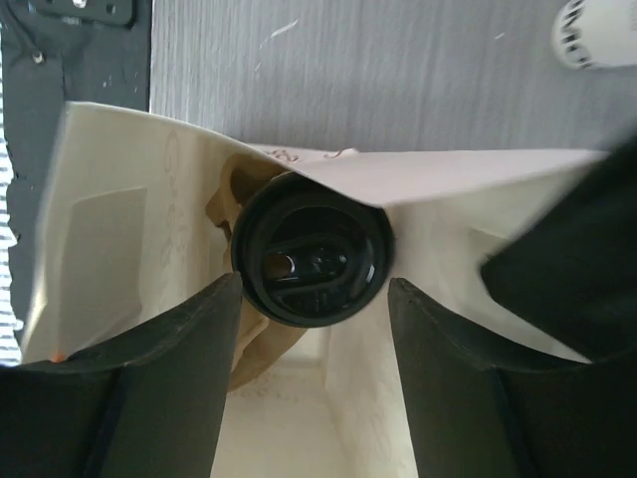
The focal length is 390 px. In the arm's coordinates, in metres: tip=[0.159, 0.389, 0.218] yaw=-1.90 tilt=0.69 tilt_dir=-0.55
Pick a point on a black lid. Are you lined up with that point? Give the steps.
Black lid: pixel (313, 251)
Going straight down, the gripper lands at: (297, 253)
Gap right in the picture: about 0.008 m
Gap up in the picture: about 0.001 m
Picture right, in the arm's axes = (cos(yaw), sin(yaw)) = (cos(-1.90), sin(-1.90)) = (-0.323, -0.946)
Picture up, in the arm's axes = (-sin(yaw), cos(yaw)) = (0.946, -0.323)
Move = gap right * picture right + gap up * picture up = 0.008 * (-0.323, -0.946) + 0.001 * (0.946, -0.323) = (-0.002, -0.008) m
Target = tip + move = (0.159, 0.389) + (-0.002, -0.008) = (0.157, 0.381) m
Length of the move = sqrt((-0.002)^2 + (-0.008)^2) = 0.008 m
Lined up (within 0.02 m)? 0.008 < 0.02, so yes
